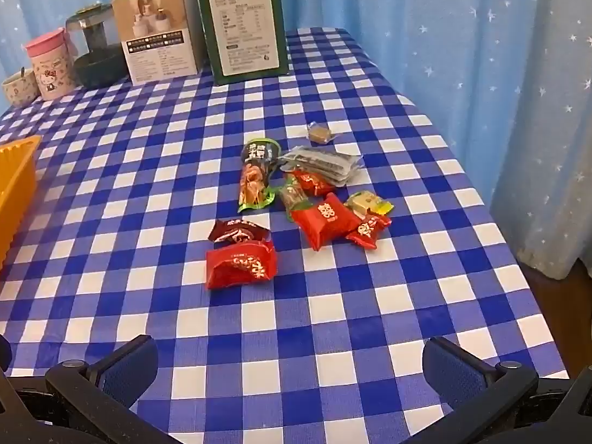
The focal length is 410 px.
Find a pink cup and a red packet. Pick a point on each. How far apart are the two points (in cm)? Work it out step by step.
Pink cup: at (49, 51), depth: about 67.5 cm
Red packet: at (329, 220), depth: about 36.9 cm
Offset across the image: about 66.3 cm
Depth offset = 67.5 - 36.9 = 30.6 cm
Total distance = sqrt(offset across the image^2 + depth offset^2) = sqrt(66.3^2 + 30.6^2) = 73.0 cm
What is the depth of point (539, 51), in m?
0.790
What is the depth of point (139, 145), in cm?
54.2
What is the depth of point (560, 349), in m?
1.046
